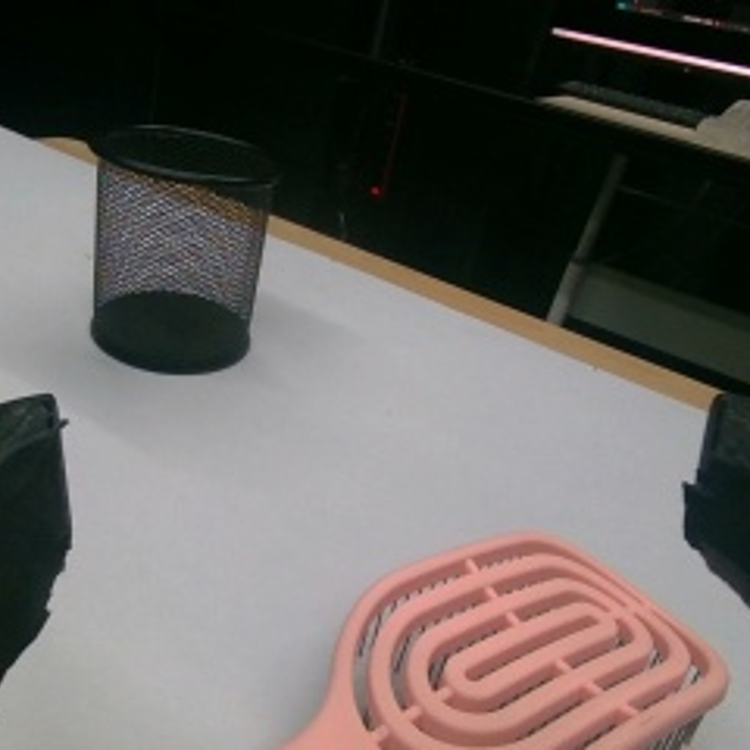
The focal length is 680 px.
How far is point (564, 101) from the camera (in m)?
1.28
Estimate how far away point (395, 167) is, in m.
1.89
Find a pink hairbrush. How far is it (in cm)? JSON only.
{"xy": [507, 648], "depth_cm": 18.0}
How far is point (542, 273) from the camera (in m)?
1.75
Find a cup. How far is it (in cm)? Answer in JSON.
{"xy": [185, 179], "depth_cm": 28.3}
